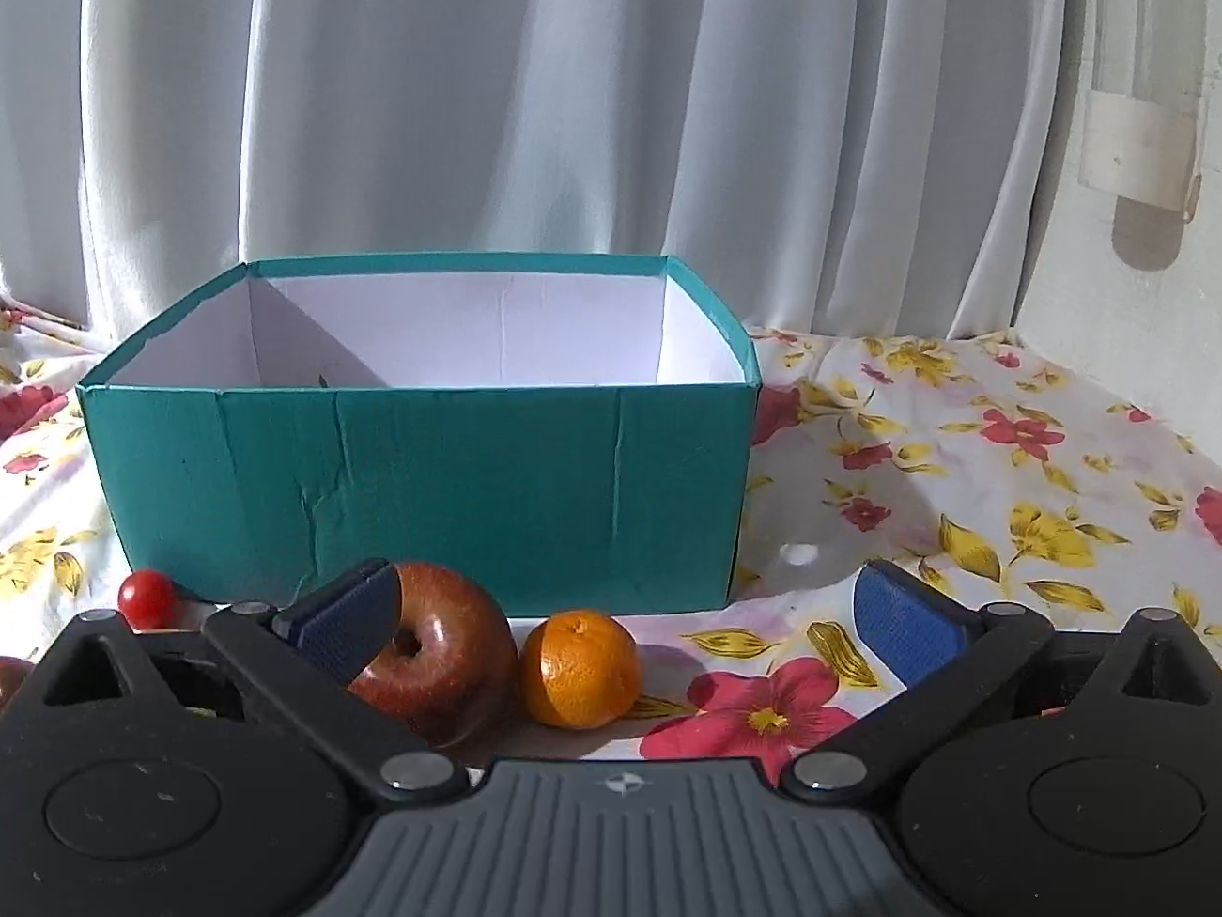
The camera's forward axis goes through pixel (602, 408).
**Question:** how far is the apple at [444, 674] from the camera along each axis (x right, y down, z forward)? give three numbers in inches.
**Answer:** (-2.2, 3.5, 8.2)

